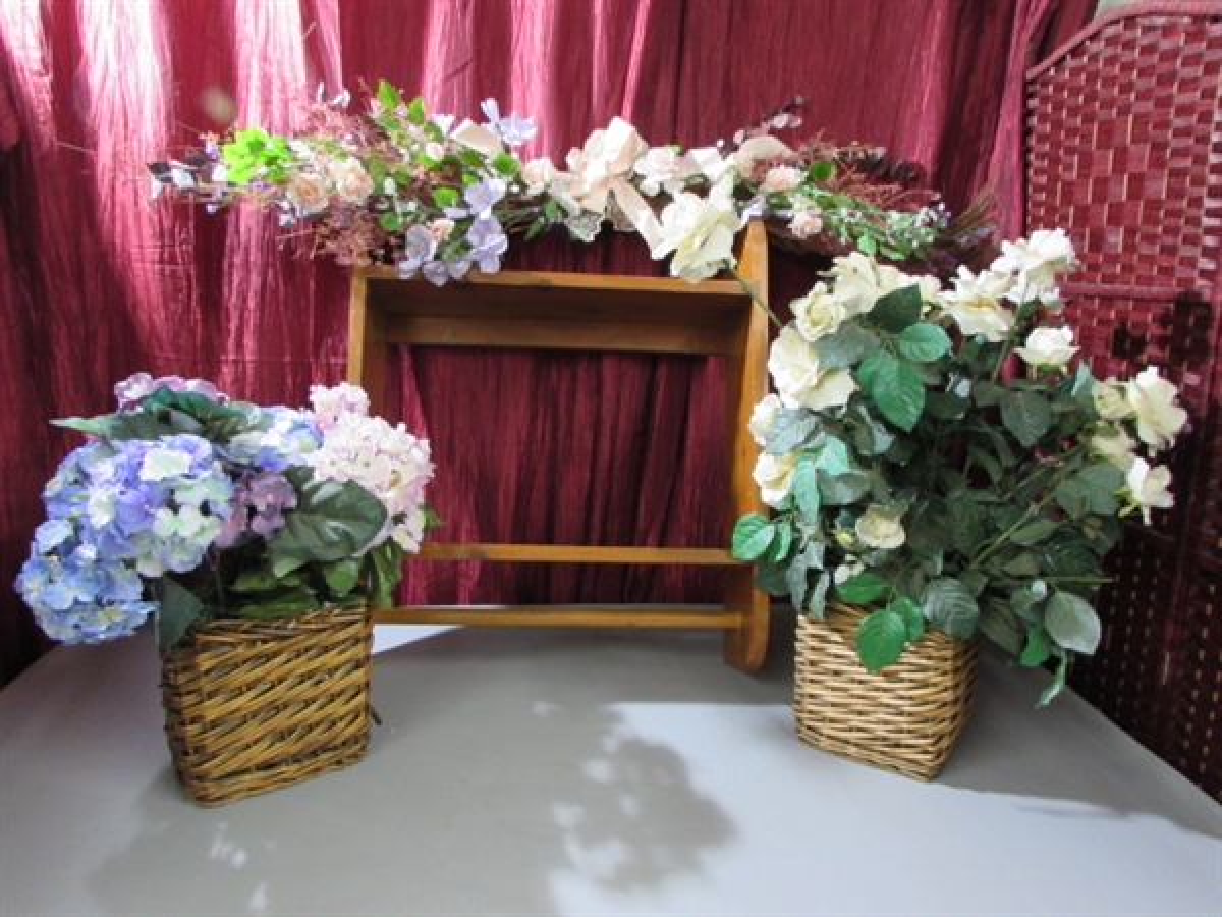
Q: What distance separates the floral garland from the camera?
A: Roughly 1.326 metres.
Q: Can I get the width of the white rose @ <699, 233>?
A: Roughly 0.098 metres.
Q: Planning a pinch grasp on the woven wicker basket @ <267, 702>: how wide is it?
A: Roughly 0.164 metres.
